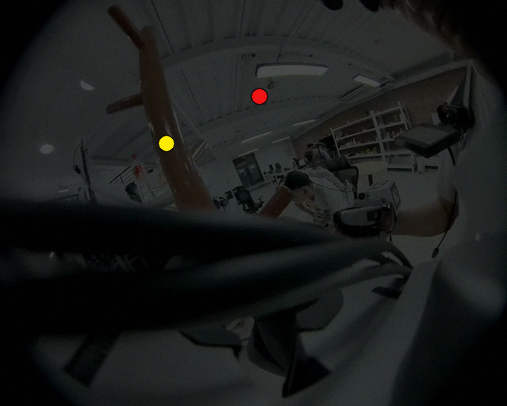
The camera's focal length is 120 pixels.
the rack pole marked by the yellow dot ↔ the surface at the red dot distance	2.93 meters.
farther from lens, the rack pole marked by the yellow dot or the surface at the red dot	The surface at the red dot.
